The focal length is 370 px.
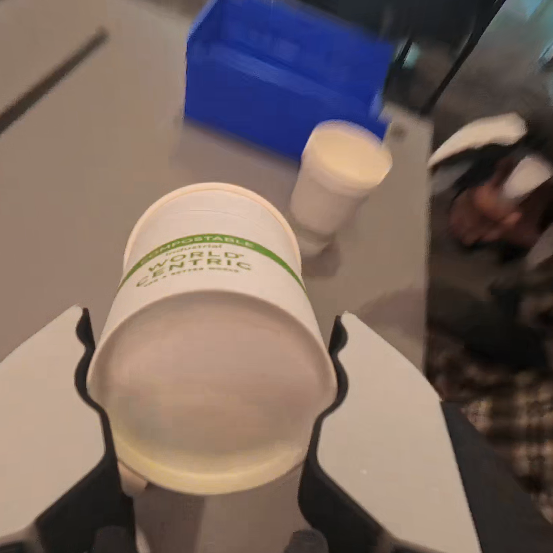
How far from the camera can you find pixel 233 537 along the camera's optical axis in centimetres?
27.2

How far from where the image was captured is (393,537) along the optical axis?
5.8 centimetres

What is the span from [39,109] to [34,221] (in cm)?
20.2

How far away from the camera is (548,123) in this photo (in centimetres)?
36.8

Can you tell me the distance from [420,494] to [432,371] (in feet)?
1.877

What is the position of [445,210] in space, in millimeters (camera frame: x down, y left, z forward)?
(-295, -798, 2094)

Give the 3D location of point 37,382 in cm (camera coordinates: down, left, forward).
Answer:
(2.5, 5.6, 7.7)

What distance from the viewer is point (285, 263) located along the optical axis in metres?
0.112

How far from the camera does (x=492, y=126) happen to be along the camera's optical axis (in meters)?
0.360

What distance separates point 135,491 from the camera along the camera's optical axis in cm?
26.3

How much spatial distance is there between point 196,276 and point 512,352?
2.028 ft

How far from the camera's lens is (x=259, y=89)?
540 millimetres

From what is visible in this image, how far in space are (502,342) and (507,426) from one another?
0.552ft

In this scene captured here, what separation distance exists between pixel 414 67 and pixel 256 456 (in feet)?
10.923

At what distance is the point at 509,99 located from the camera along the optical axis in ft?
10.576

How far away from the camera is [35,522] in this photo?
0.049 meters

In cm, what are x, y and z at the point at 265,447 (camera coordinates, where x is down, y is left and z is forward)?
(4.6, 0.3, 9.5)
